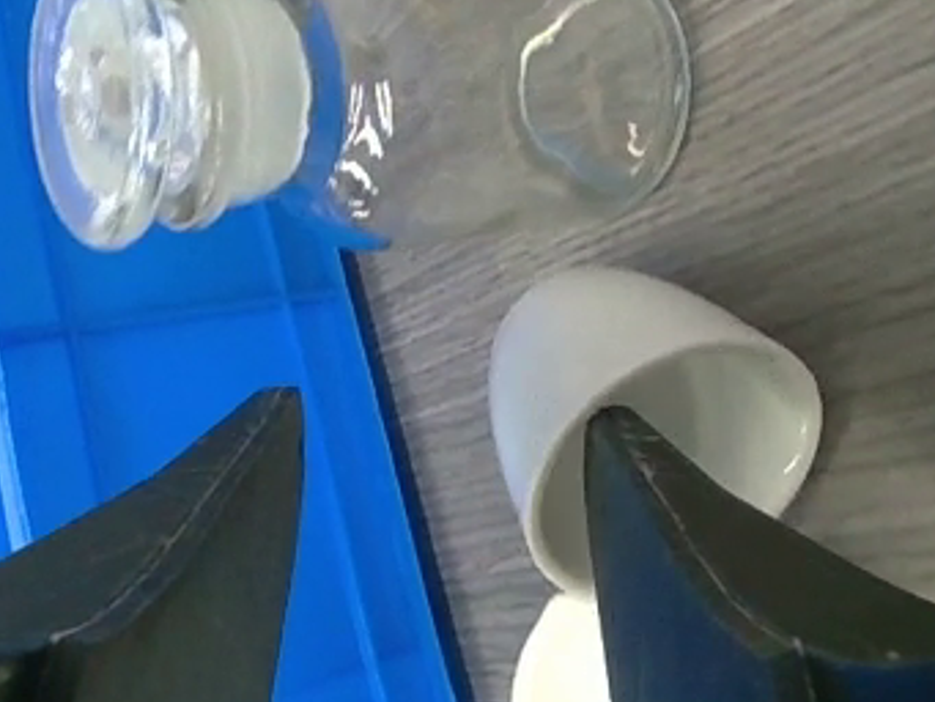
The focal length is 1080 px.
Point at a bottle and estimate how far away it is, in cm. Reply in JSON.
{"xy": [415, 86], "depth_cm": 14.1}
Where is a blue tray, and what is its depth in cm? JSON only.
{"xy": [116, 357], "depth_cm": 21.3}
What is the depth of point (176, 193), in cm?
13.0
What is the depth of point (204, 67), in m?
0.12
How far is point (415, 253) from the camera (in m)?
0.23
